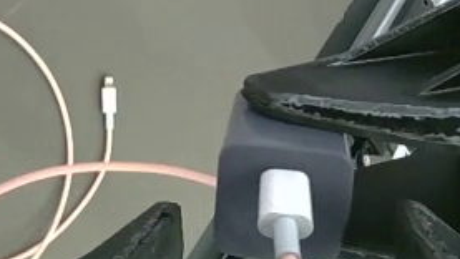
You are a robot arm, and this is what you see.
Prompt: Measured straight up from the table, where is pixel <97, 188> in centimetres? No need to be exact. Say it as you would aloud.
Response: Zero centimetres

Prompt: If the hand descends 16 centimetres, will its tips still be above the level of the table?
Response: Yes

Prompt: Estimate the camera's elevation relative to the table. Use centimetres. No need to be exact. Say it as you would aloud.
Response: Thirty-four centimetres

